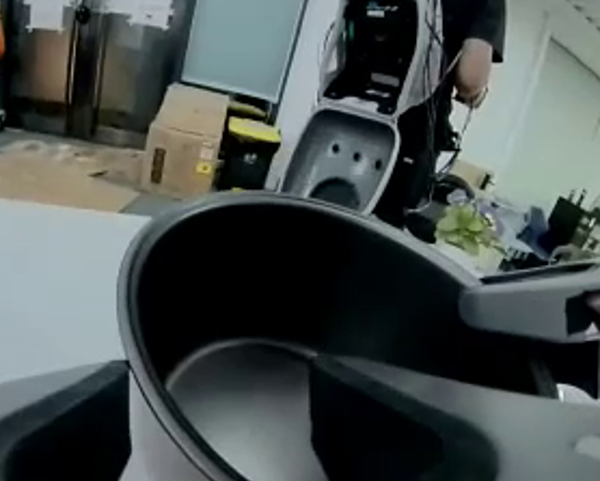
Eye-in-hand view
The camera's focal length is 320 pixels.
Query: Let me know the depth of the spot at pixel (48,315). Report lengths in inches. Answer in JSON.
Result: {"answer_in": 9.2}
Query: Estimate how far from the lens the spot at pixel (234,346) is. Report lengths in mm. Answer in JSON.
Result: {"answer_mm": 205}
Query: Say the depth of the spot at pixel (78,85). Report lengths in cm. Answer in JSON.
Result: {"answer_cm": 216.2}
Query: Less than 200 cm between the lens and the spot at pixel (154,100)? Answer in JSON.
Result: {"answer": false}
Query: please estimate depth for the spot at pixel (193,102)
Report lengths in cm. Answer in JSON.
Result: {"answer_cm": 214.4}
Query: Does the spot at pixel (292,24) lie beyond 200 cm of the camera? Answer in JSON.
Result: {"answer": true}
